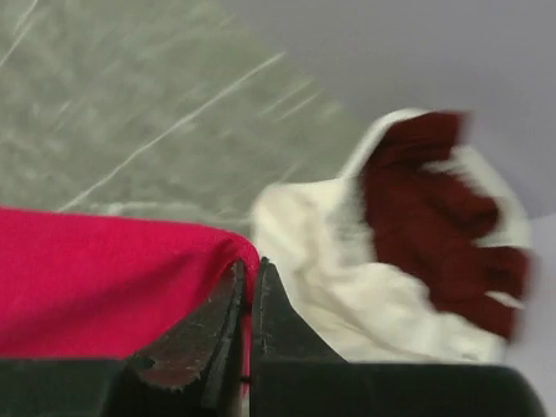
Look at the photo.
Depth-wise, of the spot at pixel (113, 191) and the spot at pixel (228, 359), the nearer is the spot at pixel (228, 359).
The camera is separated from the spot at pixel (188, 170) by 521 mm.
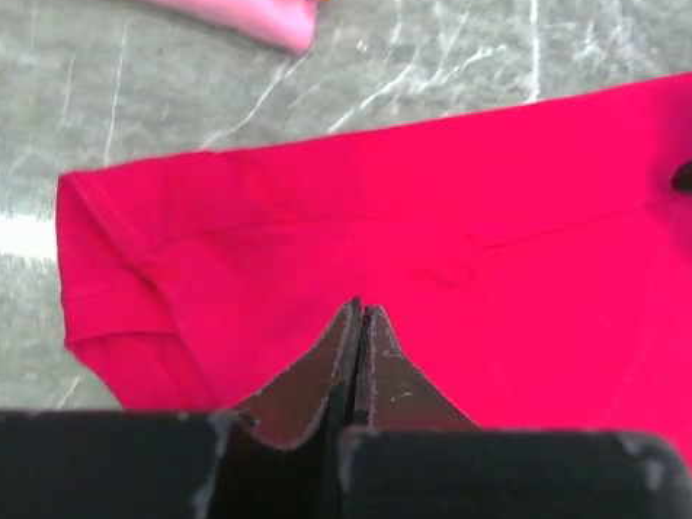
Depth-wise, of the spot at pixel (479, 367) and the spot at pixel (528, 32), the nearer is the spot at pixel (479, 367).
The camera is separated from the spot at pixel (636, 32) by 483 mm.
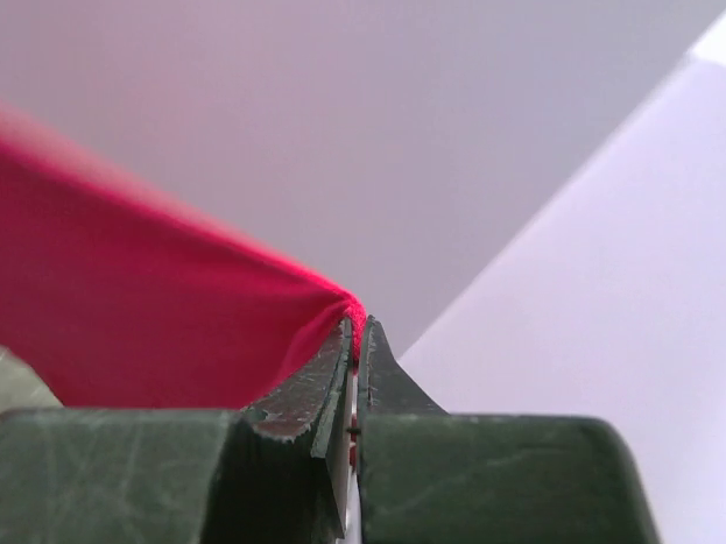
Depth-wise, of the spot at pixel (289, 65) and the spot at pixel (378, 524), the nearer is the spot at pixel (378, 524).
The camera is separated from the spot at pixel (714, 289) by 426 mm.
